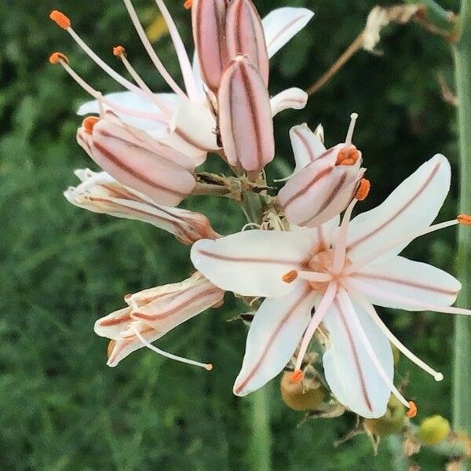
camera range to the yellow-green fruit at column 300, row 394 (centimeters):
15
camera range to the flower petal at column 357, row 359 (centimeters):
14
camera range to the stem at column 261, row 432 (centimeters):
22
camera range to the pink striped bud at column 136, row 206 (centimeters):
14
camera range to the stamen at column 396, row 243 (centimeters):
14
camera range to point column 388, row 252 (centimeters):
14
